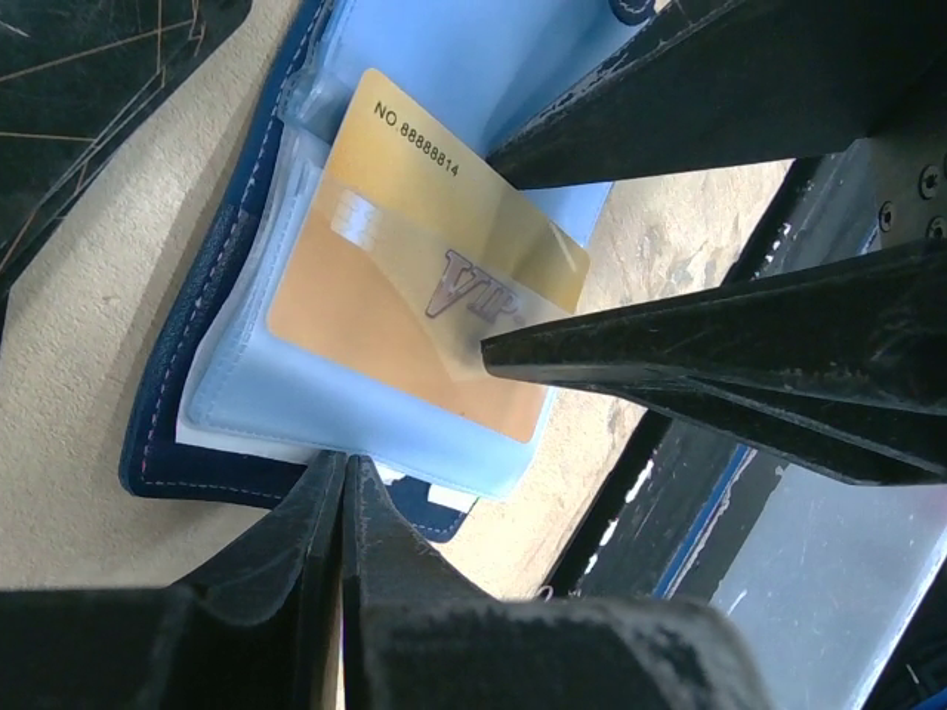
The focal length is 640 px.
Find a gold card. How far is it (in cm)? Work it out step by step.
Pixel: (432, 265)
Endpoints: (391, 387), (485, 165)
Apparent size = sqrt((485 - 391)^2 + (387 - 165)^2) = 241 px
Real size ≈ 5.5 cm
Distance from the camera = focal length * real size / apparent size = 640 * 5.5 / 241 = 14.6 cm
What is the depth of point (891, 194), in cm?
12.4
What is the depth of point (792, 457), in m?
0.125
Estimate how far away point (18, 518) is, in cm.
12.1
